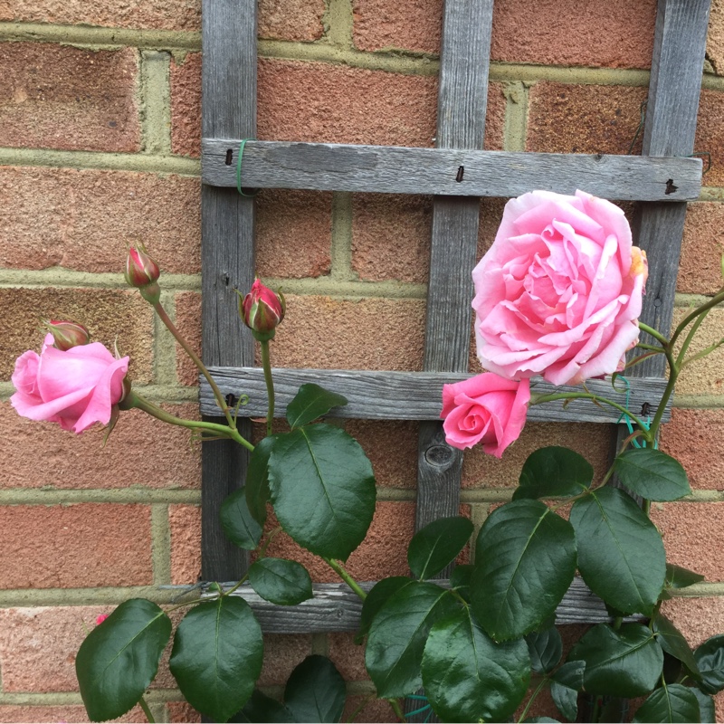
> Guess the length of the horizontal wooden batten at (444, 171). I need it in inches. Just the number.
13
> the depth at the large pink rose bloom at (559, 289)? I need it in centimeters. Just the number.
44
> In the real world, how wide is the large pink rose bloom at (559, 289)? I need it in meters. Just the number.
0.09
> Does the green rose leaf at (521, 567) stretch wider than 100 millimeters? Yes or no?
No.
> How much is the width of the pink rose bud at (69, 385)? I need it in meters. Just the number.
0.06
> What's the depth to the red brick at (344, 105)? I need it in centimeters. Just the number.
63
